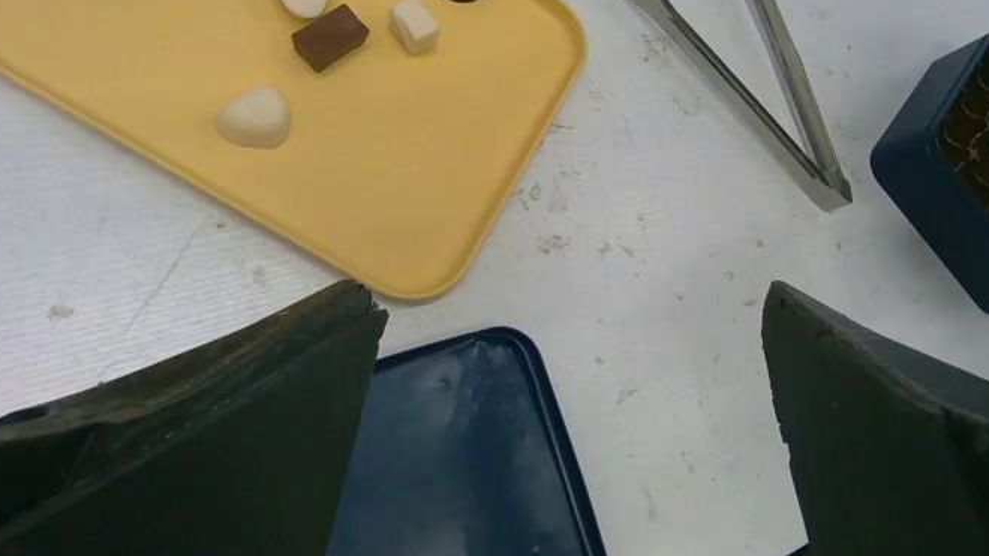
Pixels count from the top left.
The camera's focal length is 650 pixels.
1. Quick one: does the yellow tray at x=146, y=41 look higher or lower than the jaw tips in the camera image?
higher
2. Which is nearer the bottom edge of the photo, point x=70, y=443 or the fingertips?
point x=70, y=443
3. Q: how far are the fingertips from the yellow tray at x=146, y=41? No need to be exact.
291 mm
